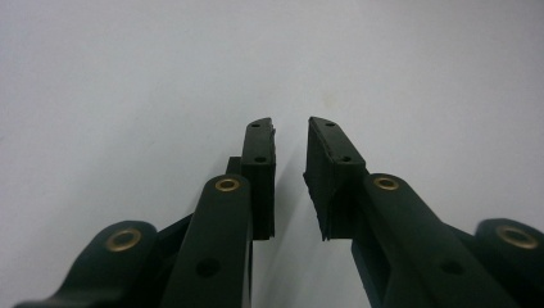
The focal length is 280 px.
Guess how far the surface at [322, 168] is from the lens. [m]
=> Maybe 0.084 metres.
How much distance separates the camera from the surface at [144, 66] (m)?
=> Maybe 0.145 metres.
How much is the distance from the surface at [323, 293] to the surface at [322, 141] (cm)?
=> Straight line: 6.0 centimetres.
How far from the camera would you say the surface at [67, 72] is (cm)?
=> That's 13.8 centimetres.
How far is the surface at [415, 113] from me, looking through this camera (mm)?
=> Around 148 millimetres.
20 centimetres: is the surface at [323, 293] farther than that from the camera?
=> No
